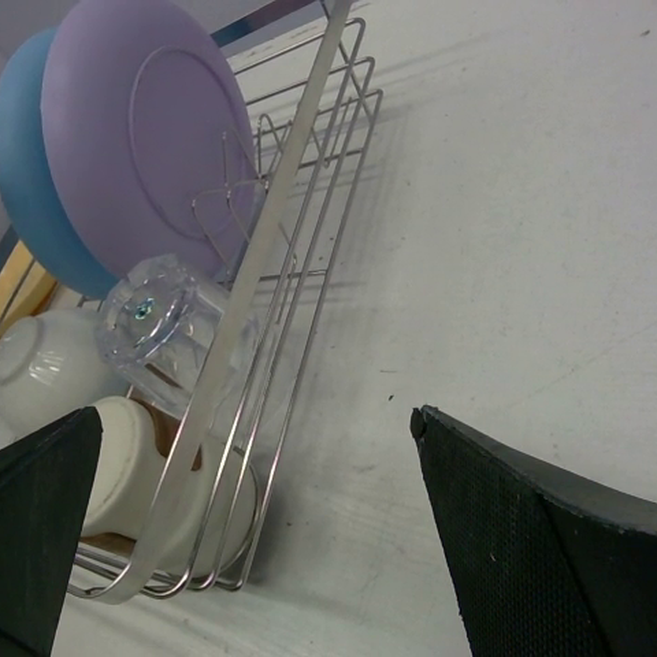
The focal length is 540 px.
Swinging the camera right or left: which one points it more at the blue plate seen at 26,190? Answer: Left
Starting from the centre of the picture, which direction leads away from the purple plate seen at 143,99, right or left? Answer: Right
